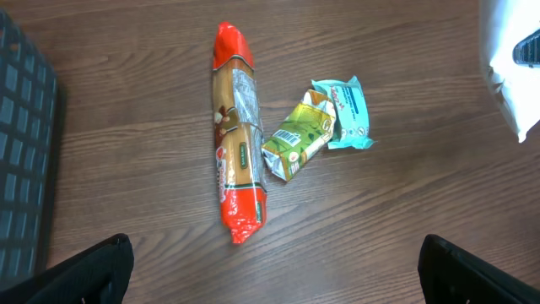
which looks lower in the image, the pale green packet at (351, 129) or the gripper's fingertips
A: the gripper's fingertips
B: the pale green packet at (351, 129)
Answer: A
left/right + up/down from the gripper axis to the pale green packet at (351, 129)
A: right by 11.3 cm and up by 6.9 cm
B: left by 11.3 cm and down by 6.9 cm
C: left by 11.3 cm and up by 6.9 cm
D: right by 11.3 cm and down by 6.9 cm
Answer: D
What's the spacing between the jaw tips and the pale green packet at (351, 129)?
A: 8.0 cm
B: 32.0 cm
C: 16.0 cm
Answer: B
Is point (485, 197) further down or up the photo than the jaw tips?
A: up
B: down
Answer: A
